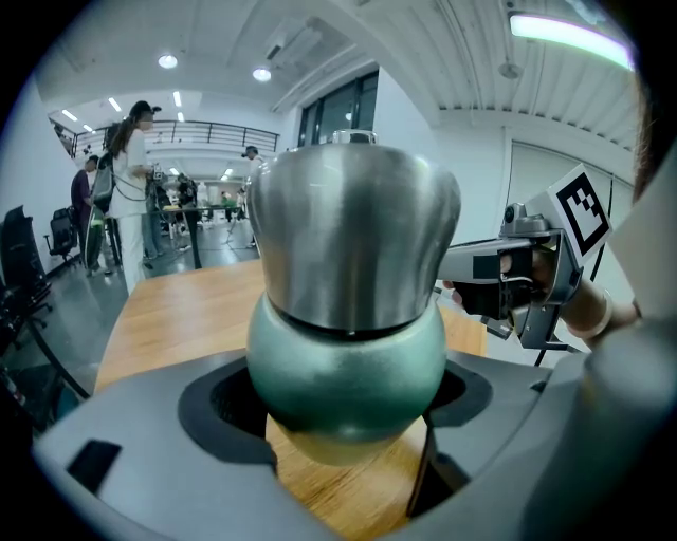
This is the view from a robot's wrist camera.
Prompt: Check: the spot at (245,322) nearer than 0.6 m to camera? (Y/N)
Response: Y.

